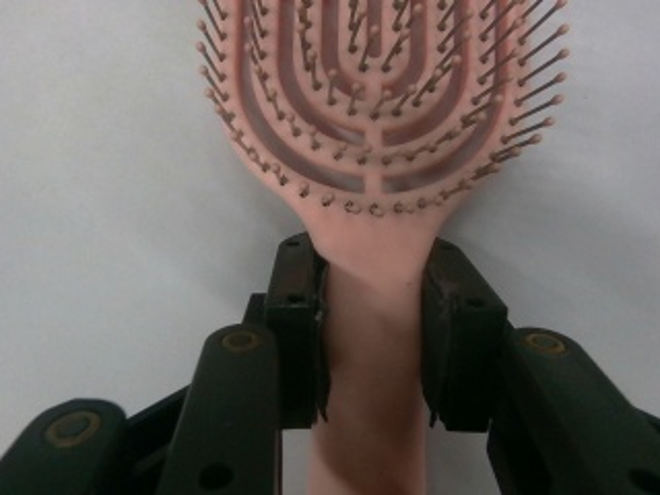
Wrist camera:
Find the distance between the hairbrush located at (x=380, y=93) and the camera. (in mm)
82 mm
The point at (x=471, y=36) and the hairbrush located at (x=380, y=93): distance, in mm?
20 mm
Can you tell how far the point at (x=471, y=36) is from the camera, in mm?
82 mm
the depth at the point at (x=392, y=83), in mm?
82 mm
